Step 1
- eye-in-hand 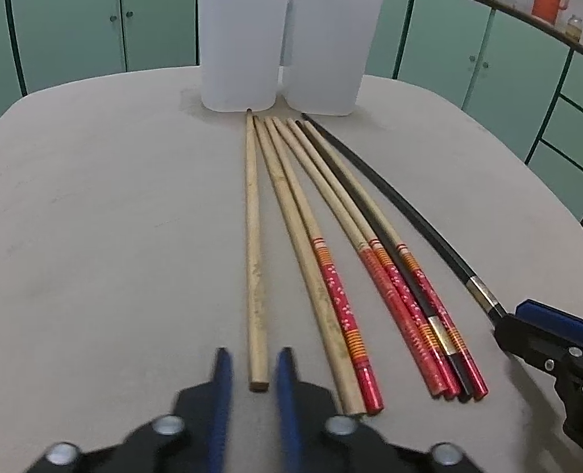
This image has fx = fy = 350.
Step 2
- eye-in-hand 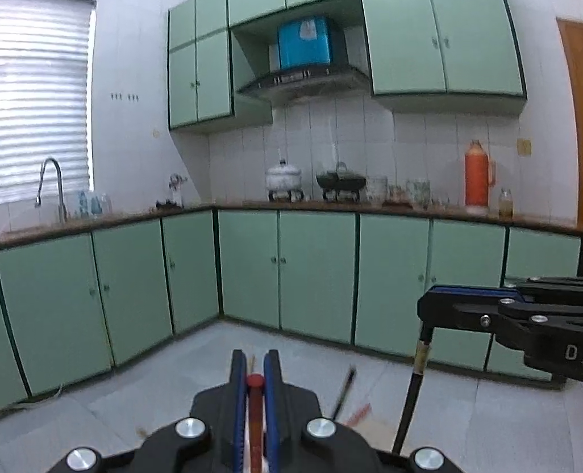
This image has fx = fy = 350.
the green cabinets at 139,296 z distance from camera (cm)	170
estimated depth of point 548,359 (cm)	9
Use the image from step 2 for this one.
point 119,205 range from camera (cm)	215
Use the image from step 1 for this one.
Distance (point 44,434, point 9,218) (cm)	14
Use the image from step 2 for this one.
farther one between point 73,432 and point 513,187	point 513,187
